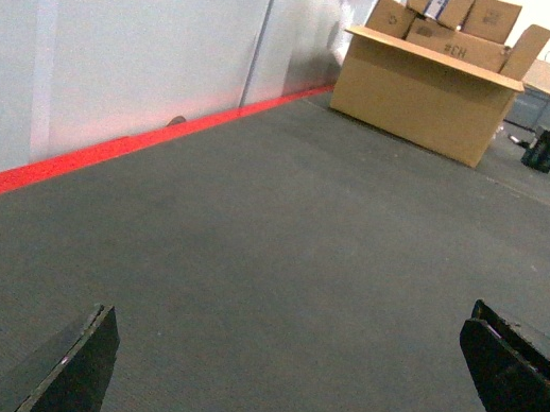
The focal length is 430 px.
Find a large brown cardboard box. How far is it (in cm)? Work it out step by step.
Position in the image: (469, 49)
Edges: (410, 28), (505, 60)
Apparent span = √((505 − 410)² + (60 − 28)²) = 100 px
Physical span ≈ 27.2 cm
Depth = focal length × physical span ÷ apparent span = 430 × 27.2 ÷ 100 = 117.0 cm
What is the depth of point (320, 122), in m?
1.171
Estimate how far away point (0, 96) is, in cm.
48.9
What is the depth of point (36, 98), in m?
0.537
